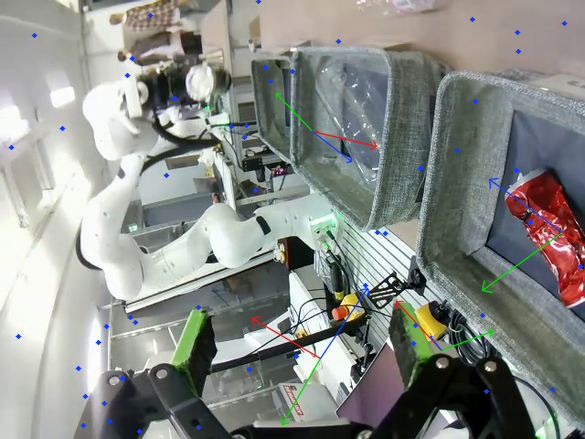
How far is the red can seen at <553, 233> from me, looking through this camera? about 0.2 meters
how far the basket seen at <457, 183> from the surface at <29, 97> about 3.4 meters
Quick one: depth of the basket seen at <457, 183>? about 0.3 meters
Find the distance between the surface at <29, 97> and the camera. about 2.2 meters
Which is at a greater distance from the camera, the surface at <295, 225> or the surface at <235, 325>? the surface at <235, 325>
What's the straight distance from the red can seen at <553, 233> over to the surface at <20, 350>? about 2.4 meters
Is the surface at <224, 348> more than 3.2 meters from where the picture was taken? no
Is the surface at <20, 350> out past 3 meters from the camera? no
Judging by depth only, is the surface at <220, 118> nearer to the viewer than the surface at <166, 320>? yes
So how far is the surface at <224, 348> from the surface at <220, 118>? about 1.5 meters
